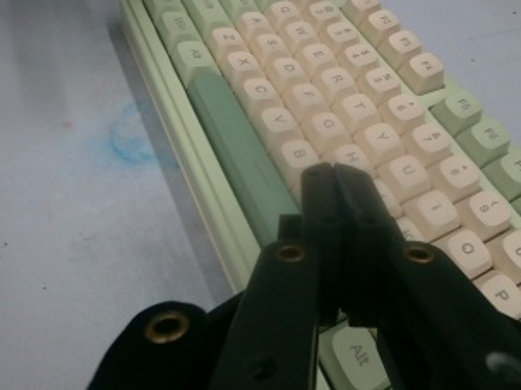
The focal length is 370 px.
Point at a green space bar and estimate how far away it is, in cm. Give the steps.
Position in the image: (264, 197)
Edge pixels: (221, 165), (261, 145)
Span in the image = sqrt((261 - 221)^2 + (165 - 145)^2) = 45 px
Physical span ≈ 1.7 cm
Distance = focal length * physical span / span in the image = 370 * 1.7 / 45 = 14.0 cm
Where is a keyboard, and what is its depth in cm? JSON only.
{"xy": [297, 82], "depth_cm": 17.2}
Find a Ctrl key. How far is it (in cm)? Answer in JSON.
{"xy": [350, 354], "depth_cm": 10.9}
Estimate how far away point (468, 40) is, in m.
0.283
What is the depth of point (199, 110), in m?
0.159
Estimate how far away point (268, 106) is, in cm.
16.0
